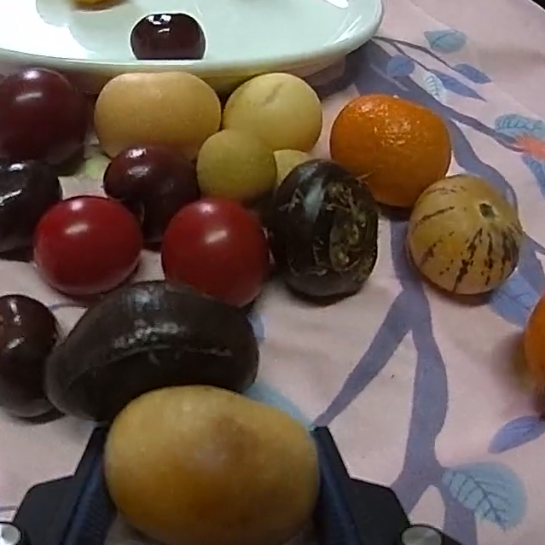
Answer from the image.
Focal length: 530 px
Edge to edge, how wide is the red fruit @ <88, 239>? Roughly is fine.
3 cm

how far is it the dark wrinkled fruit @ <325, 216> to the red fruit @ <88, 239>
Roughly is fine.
7 cm

